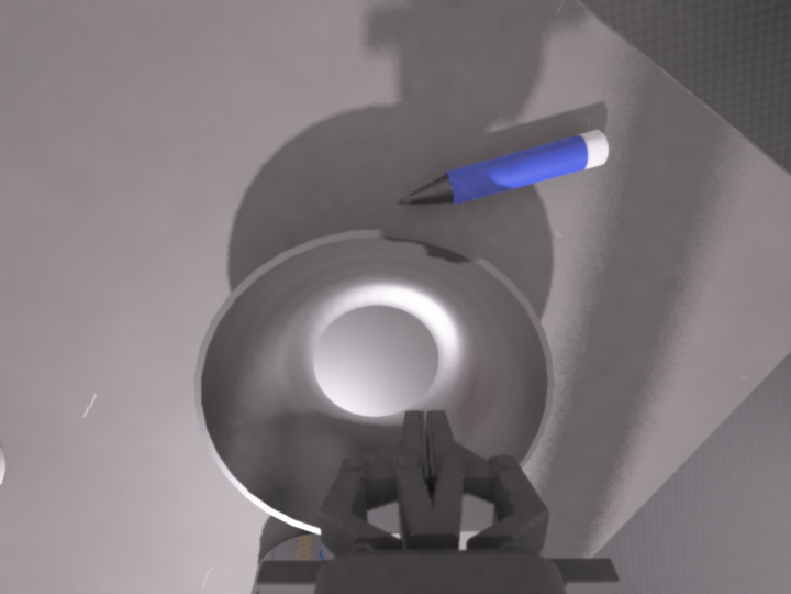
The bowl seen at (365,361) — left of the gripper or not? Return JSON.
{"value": true}

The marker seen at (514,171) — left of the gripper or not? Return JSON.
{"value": false}

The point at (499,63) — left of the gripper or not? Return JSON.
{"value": false}

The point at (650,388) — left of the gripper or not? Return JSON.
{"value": false}

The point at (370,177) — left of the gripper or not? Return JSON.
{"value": true}

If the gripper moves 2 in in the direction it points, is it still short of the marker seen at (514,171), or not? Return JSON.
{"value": true}

